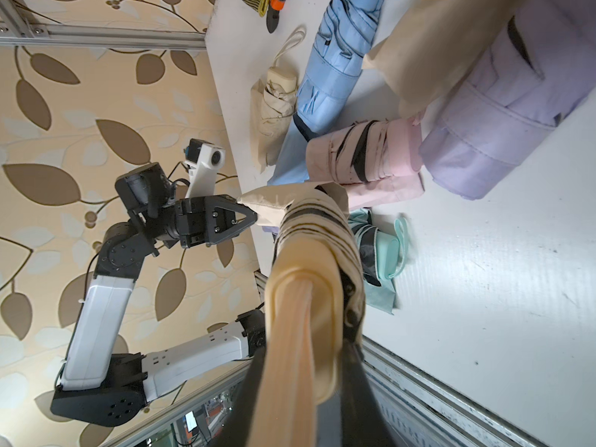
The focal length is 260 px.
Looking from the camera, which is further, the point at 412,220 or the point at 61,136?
the point at 61,136

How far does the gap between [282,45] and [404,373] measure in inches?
20.00

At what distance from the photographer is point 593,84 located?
0.144 m

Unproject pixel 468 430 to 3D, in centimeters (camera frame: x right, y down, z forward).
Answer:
(20.0, 22.7, 30.5)

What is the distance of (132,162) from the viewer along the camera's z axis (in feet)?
2.419

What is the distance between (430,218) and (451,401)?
0.217 meters

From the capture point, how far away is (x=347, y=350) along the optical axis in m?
0.088

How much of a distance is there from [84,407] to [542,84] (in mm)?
636

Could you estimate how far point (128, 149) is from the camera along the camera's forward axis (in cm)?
73.1

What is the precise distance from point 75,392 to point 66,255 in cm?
42.9

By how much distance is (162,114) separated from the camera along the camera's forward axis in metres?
0.768

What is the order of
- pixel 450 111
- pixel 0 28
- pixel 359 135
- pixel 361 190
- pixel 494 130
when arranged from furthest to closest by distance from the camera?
pixel 0 28 > pixel 361 190 > pixel 359 135 > pixel 450 111 > pixel 494 130

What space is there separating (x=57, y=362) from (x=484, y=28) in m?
1.042

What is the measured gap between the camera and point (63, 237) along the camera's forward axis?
0.674 m

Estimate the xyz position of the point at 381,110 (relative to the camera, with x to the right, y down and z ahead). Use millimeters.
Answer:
(96, -120, 289)

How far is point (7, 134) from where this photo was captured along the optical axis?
608 mm

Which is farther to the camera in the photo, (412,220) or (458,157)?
(412,220)

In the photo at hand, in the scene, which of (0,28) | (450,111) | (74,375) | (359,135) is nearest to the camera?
(450,111)

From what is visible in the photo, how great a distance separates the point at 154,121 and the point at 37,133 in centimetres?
26.6

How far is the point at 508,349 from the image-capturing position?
0.799 feet

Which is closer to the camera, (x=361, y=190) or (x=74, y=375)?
(x=361, y=190)

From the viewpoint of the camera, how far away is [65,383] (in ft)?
1.268

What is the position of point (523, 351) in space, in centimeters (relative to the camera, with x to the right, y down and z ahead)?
(20.3, 10.8, 23.3)
